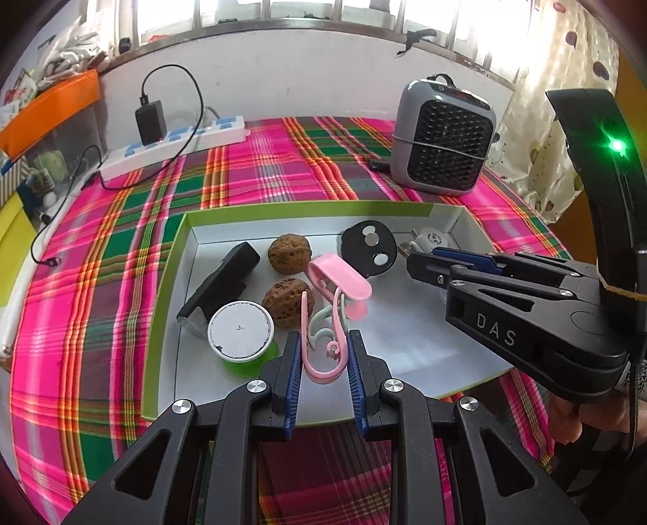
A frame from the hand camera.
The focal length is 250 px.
<question>Find the real distance, not the image one, between the surface at [201, 339] and the surface at [252, 353]. Tell me briefly.</question>
<answer>They're about 5.4 centimetres apart.</answer>
<question>Checking: how far is the surface at [330, 112] from my camera right now? Tell me briefly.</question>
<answer>46.0 centimetres.</answer>
<question>I'd like to know which is nearer the camera: the surface at [284, 255] or the surface at [436, 275]. Tell me briefly.</question>
<answer>The surface at [436, 275].</answer>
<question>What's the distance from my viewpoint to the surface at [252, 353]? Tell me briefly.</question>
<answer>The surface at [252, 353] sits about 10.9 centimetres away.</answer>
<question>Find the depth of the surface at [375, 178]. Tell me briefly.</question>
<answer>Somewhere near 27.9 centimetres.</answer>
